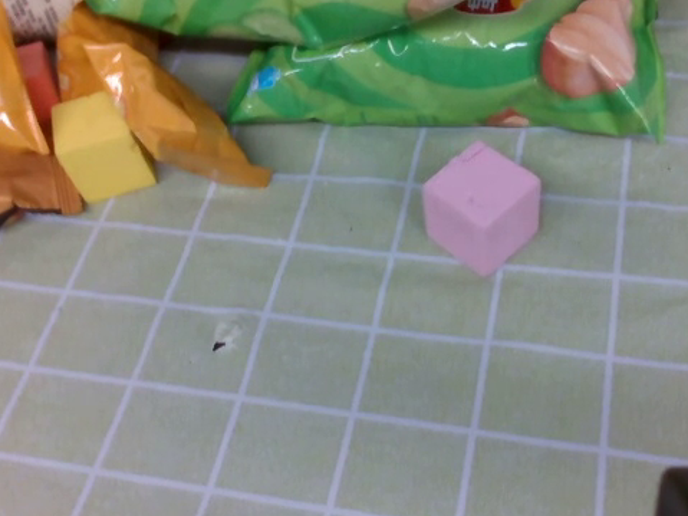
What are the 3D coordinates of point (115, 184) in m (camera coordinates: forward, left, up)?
(0.423, 0.109, 0.035)

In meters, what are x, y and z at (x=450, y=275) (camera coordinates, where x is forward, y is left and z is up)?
(0.372, -0.046, -0.007)

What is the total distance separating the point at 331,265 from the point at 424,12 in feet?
0.371

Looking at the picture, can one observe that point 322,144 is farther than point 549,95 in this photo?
Yes

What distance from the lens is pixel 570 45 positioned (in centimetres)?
36.4

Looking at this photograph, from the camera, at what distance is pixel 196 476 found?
33.5 cm

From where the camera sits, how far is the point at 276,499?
0.324m

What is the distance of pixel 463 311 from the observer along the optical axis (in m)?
0.361

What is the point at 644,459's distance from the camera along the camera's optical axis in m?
0.312

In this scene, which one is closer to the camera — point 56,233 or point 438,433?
point 438,433

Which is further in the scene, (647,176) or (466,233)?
(647,176)

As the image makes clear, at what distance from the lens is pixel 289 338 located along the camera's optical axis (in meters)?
0.365

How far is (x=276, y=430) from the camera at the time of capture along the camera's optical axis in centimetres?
34.1

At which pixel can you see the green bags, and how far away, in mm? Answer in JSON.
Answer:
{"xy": [444, 19], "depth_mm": 382}

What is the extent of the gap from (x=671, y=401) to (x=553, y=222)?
96 mm

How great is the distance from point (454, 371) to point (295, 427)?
0.067 metres

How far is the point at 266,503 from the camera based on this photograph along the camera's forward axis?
32.4cm
